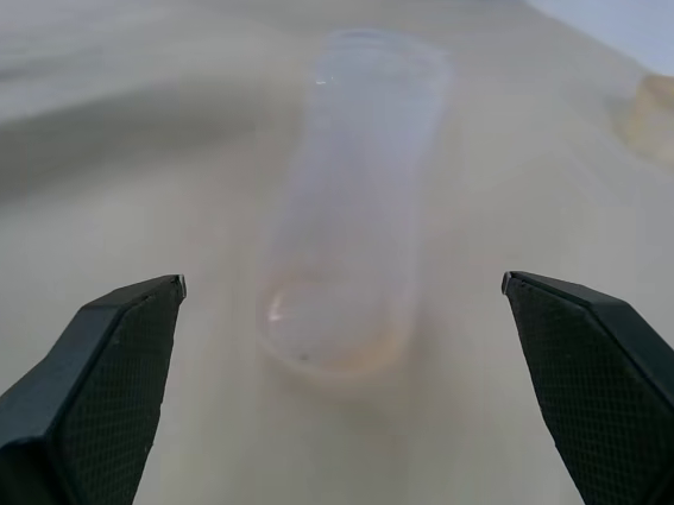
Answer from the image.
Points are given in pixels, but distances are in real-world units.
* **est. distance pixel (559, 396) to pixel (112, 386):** 0.072 metres
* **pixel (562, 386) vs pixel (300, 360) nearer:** Pixel (562, 386)
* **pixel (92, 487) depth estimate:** 0.059 metres
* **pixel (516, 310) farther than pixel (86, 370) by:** 0.040 metres
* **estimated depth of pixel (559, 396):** 0.080 metres
